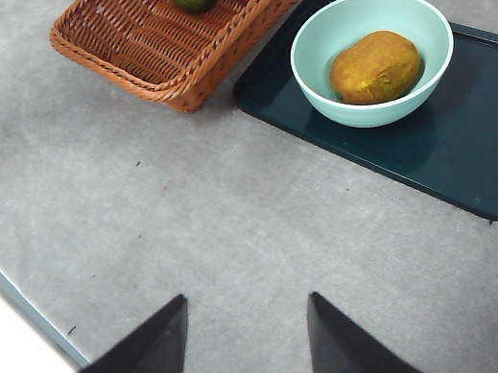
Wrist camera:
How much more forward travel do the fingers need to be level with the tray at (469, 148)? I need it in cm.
22.4 centimeters
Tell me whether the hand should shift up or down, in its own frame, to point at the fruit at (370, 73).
Up
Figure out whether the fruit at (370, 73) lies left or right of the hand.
Right
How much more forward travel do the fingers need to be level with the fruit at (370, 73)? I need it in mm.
246 millimeters
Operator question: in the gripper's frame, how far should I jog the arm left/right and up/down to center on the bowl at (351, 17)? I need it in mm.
Right 91 millimeters, then up 86 millimeters
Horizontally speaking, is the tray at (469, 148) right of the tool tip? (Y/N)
Y
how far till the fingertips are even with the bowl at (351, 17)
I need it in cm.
30.1 centimeters
